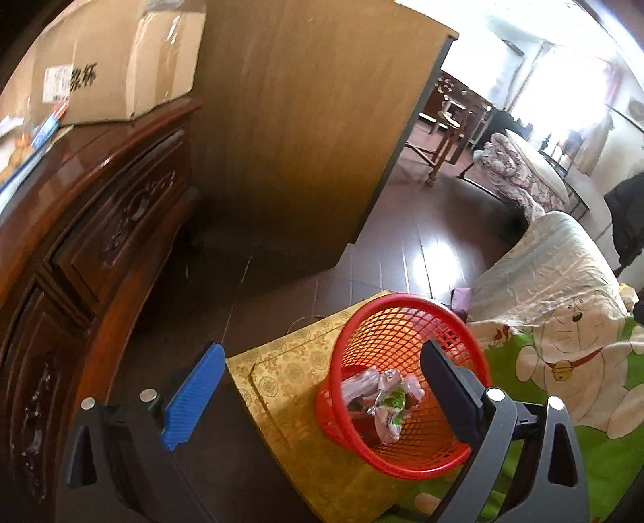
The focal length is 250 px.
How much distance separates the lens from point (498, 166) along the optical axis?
121.4cm

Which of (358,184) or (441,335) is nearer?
(441,335)

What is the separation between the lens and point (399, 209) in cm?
107.8

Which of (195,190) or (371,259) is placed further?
(371,259)

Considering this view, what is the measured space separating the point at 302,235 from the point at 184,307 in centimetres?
37.0

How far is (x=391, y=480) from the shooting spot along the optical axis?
285mm

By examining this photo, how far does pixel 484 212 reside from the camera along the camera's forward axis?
1.437 meters

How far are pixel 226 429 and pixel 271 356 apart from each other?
9.39 inches

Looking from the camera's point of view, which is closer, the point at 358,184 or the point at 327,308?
the point at 358,184

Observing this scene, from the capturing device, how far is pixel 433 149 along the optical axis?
1943 mm

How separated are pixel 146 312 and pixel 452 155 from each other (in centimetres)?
248.8

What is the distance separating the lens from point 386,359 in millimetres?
363

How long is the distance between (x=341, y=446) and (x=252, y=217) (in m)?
0.565

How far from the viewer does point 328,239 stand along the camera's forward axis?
0.676 meters

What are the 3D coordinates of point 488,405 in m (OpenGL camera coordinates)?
(0.059, -0.047, -0.064)

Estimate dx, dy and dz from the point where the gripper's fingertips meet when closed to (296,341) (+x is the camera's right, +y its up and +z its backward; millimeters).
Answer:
(-44, -79, -273)

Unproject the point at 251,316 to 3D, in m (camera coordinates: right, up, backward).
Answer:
(-0.176, -0.106, -0.588)

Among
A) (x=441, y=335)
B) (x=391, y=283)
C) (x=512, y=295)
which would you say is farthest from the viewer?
(x=391, y=283)

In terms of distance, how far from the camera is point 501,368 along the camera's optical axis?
0.297 m

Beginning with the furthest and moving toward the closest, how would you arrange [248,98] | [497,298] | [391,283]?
[391,283] > [497,298] > [248,98]

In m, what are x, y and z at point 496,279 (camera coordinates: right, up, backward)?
(0.553, -0.018, -0.648)

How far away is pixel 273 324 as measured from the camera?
23.26 inches

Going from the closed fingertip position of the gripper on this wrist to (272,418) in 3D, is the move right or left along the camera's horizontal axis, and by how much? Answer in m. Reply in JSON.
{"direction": "left", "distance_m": 0.074}

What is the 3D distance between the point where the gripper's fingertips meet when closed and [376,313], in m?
0.159

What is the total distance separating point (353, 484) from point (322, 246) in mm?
583

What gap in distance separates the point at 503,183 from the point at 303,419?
168.7 centimetres

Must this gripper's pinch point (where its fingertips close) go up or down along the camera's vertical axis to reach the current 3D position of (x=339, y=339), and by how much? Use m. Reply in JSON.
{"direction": "down", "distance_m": 0.028}
